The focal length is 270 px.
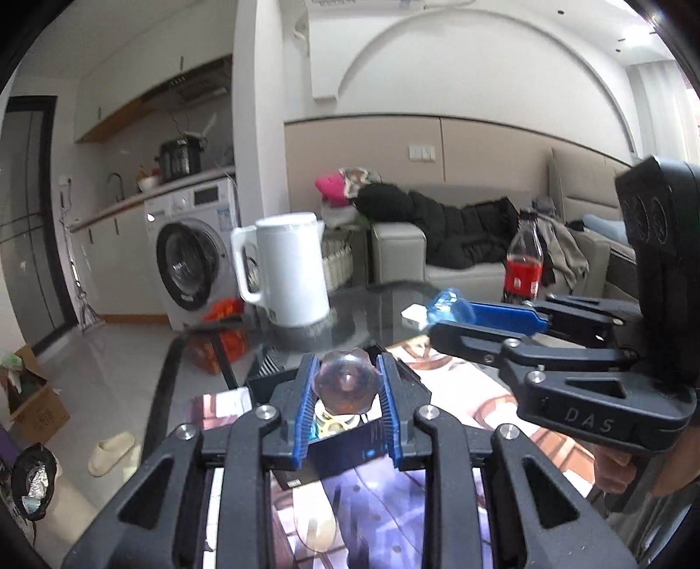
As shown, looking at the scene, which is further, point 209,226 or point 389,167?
point 389,167

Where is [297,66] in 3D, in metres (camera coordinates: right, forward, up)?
(-0.357, 1.369, 1.575)

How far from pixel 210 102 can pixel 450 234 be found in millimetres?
1933

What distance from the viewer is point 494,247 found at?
113.7cm

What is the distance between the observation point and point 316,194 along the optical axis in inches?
67.01

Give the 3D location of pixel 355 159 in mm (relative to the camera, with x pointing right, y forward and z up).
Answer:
(48, 1614, 857)

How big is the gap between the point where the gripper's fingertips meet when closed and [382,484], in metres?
0.194

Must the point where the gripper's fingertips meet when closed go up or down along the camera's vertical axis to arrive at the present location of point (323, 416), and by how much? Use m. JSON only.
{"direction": "down", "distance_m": 0.117}

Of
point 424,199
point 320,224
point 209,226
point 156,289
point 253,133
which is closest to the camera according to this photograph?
point 320,224

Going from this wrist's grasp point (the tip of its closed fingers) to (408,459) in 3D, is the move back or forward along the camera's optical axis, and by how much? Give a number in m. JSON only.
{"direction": "back", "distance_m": 0.064}

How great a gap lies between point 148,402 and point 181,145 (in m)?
1.354

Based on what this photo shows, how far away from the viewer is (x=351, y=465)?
0.798 feet

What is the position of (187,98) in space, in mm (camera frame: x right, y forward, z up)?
(-1206, 1354, 1444)

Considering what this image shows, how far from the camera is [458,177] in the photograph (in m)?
1.614

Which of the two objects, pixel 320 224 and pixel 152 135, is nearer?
pixel 320 224

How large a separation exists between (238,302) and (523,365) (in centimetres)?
116.2

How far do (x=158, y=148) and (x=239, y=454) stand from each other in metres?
2.441

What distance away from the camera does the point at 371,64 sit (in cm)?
135.8

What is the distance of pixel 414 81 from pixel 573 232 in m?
1.424

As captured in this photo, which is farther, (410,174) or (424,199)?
(410,174)

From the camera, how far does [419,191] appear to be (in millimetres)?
1653

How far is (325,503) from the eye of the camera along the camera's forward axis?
207 mm

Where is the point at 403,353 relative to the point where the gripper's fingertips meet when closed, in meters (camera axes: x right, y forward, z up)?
(0.094, 0.315, -0.073)

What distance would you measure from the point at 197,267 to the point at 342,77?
1.501m

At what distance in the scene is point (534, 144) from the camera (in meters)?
1.453

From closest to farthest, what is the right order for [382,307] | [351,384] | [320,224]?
[351,384] < [320,224] < [382,307]

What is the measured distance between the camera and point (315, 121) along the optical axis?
1.524 m
